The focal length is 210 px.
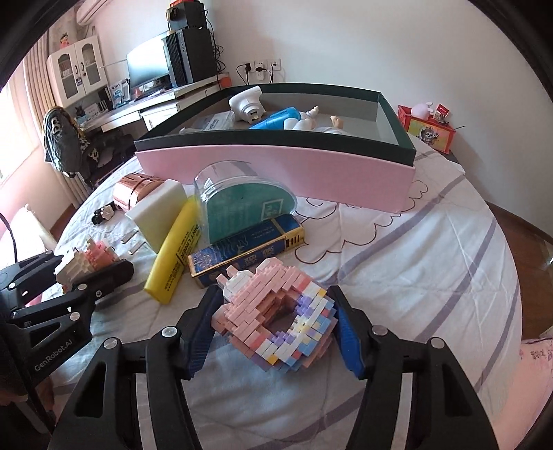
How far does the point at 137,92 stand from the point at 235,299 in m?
2.144

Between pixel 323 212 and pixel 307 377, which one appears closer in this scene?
pixel 307 377

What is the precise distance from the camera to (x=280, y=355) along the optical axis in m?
0.079

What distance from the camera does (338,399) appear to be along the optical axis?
3.12 inches

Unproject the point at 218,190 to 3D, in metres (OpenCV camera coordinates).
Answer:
(-0.030, -0.026, 0.114)

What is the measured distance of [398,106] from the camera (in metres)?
0.931

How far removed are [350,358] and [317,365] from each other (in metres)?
0.029

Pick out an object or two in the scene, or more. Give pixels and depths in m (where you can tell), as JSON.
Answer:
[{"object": "clear holder", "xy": [242, 204]}, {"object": "dark blue packet", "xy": [245, 252], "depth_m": 0.132}]

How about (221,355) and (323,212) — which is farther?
(323,212)

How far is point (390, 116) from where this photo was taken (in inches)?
7.38

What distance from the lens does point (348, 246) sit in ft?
0.461

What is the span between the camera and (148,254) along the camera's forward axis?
15.1 cm

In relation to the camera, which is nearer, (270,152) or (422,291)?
(422,291)

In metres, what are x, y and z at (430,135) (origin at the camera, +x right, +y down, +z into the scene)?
(0.859, -0.550, 0.818)

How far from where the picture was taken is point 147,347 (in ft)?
0.201

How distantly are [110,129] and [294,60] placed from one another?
1329 millimetres

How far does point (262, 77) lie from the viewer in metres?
1.073

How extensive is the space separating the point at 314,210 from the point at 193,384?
147 mm
